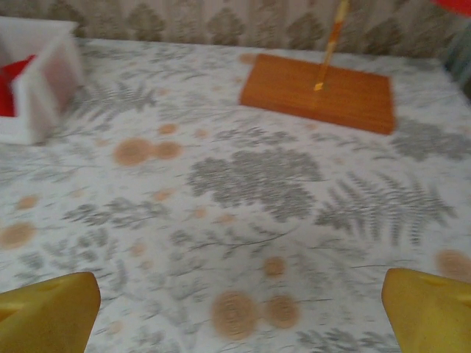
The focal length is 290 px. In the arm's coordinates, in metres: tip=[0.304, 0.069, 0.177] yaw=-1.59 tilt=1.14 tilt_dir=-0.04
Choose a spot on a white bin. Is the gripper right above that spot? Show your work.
White bin: pixel (49, 81)
Going straight down, the gripper lands: below the image
Offset right in the image: about -0.224 m
Offset up in the image: about 0.282 m
Image right, in the arm's axes = (cos(yaw), sin(yaw)) = (cos(-1.59), sin(-1.59)) = (-0.019, -1.000)
Image up, in the arm's axes = (-sin(yaw), cos(yaw)) = (1.000, -0.019)
Move = offset right * image right + offset up * image up = -0.224 * (-0.019, -1.000) + 0.282 * (1.000, -0.019) = (0.286, 0.219) m
New position = tip + move = (0.304, 0.069) + (0.286, 0.219) = (0.590, 0.288) m
Distance to move = sqrt(0.286^2 + 0.219^2) = 0.360 m
Lined up (within 0.02 m)? 0.360 >= 0.02, so no
